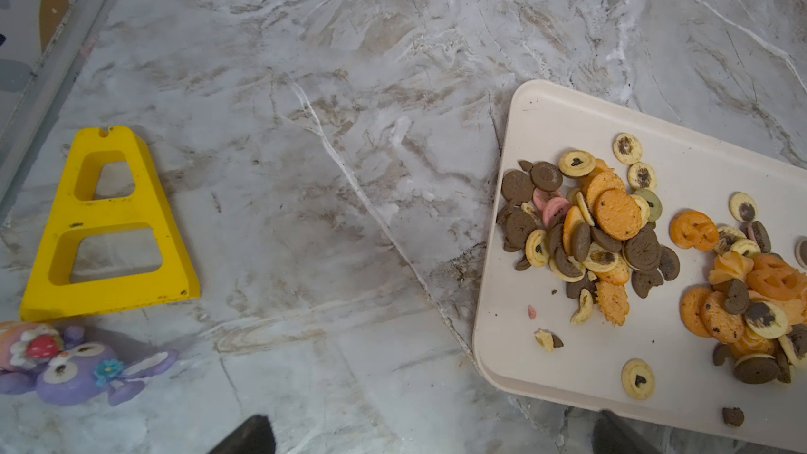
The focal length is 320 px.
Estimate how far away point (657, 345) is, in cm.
28.8
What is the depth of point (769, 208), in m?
0.34
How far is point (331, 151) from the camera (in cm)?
26.9
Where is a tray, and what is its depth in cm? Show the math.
Pixel: (558, 119)
Edges: (653, 422), (710, 137)
Span in pixels = √((710 − 653)² + (422 − 137)²) = 291 px
True span ≈ 27.6 cm
Depth = focal length × true span ÷ span in pixels = 320 × 27.6 ÷ 291 = 30.4 cm
